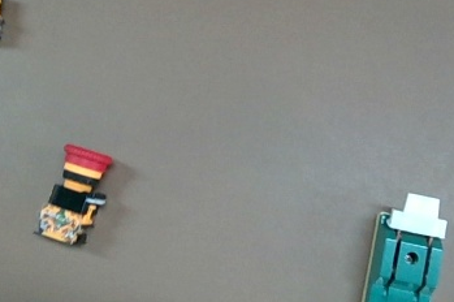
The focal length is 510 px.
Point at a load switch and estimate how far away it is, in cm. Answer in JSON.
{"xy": [403, 290], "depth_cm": 35.4}
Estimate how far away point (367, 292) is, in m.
0.372
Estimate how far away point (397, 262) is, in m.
0.345
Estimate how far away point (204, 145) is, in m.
0.416
